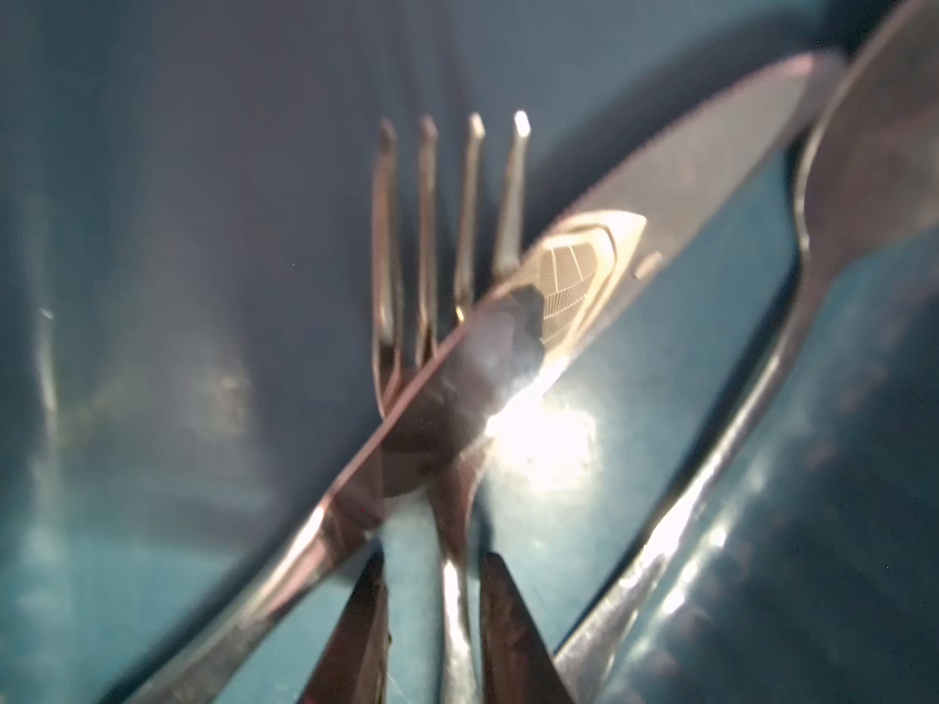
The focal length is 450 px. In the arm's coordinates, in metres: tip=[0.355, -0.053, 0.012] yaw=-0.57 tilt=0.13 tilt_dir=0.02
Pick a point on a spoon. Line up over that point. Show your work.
Spoon: pixel (933, 101)
Where the gripper would land: (434, 580)
Error right in the picture ≈ 0.068 m
Error up in the picture ≈ 0.085 m
Picture right, in the arm's axes = (cos(yaw), sin(yaw)) = (cos(-0.57), sin(-0.57)) = (0.842, -0.540)
Picture up, in the arm's axes = (-sin(yaw), cos(yaw)) = (0.540, 0.842)
Move = error right * picture right + error up * picture up = 0.068 * (0.842, -0.540) + 0.085 * (0.540, 0.842) = (0.103, 0.035) m
Target = tip + move = (0.355, -0.053) + (0.103, 0.035) = (0.458, -0.018) m
Length of the move = sqrt(0.103^2 + 0.035^2) = 0.109 m
Lined up already (within 0.02 m)? 0.109 >= 0.02, so no
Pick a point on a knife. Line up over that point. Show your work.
Knife: pixel (686, 172)
Where the gripper would land: (434, 580)
Error right in the picture ≈ 0.035 m
Error up in the picture ≈ 0.076 m
Picture right, in the arm's axes = (cos(yaw), sin(yaw)) = (cos(-0.57), sin(-0.57)) = (0.842, -0.540)
Picture up, in the arm's axes = (-sin(yaw), cos(yaw)) = (0.540, 0.842)
Move = error right * picture right + error up * picture up = 0.035 * (0.842, -0.540) + 0.076 * (0.540, 0.842) = (0.071, 0.045) m
Target = tip + move = (0.355, -0.053) + (0.071, 0.045) = (0.426, -0.008) m
Length of the move = sqrt(0.071^2 + 0.045^2) = 0.084 m
Lined up already (within 0.02 m)? 0.084 >= 0.02, so no
